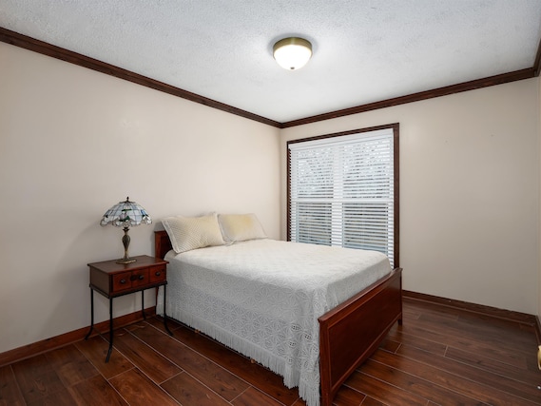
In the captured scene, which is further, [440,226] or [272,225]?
[272,225]

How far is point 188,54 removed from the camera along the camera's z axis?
8.62 ft

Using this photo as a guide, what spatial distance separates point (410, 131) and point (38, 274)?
4081 mm

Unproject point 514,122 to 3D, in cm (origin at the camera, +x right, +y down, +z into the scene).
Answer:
(247, -82, 290)

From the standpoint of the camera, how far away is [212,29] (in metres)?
2.24

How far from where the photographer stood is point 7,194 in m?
2.28

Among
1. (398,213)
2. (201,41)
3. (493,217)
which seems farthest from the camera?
(398,213)

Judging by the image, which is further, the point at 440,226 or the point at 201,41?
the point at 440,226

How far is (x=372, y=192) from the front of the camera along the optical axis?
3899 millimetres

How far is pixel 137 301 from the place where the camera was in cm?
305

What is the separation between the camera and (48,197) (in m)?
2.49

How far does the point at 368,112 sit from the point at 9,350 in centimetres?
440

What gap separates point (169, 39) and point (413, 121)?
284 cm

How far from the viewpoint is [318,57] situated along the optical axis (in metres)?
2.64

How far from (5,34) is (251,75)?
199 cm

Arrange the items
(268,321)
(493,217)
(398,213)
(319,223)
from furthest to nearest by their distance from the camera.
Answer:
1. (319,223)
2. (398,213)
3. (493,217)
4. (268,321)

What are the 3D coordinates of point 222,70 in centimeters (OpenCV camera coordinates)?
(-49, -133, 295)

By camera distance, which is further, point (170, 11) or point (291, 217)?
point (291, 217)

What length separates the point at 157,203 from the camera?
3217mm

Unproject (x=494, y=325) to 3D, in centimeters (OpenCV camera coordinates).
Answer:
(219, 119, 280)

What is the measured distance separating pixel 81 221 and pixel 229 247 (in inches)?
56.0

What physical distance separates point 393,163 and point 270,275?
245 centimetres

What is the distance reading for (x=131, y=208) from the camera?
101 inches
